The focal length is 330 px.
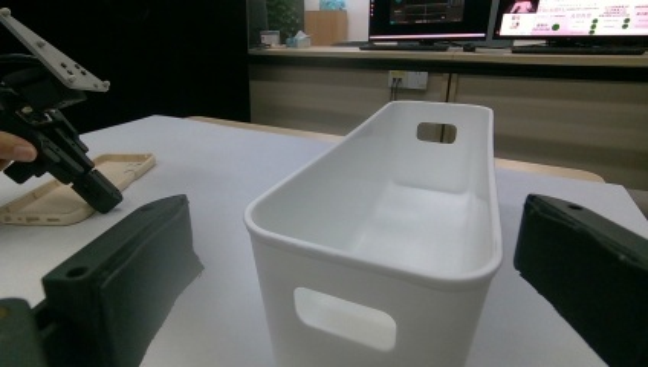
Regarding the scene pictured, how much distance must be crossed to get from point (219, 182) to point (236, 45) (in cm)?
119.4

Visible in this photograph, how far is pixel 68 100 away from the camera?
30.1cm

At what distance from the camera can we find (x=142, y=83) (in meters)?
1.534

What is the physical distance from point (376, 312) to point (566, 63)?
1097mm

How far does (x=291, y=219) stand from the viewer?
178 millimetres

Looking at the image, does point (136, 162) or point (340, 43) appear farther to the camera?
point (340, 43)

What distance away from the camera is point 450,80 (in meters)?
1.429

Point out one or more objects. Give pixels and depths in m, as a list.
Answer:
- phone case (54, 204): 0.346 m
- bin (398, 230): 0.298 m

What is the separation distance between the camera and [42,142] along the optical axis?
0.944 feet

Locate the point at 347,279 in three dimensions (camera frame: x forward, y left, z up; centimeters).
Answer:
(11.7, -0.9, -3.4)

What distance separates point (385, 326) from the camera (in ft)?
0.664

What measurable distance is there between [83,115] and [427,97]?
1.457 meters

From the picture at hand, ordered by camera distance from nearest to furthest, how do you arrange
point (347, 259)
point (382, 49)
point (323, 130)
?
point (347, 259), point (382, 49), point (323, 130)

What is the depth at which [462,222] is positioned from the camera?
0.306m

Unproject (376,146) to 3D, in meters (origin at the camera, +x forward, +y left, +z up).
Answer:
(0.308, -0.049, 0.034)

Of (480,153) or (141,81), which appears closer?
(480,153)

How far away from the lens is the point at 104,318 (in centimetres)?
5.6

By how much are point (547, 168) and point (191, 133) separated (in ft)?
1.873
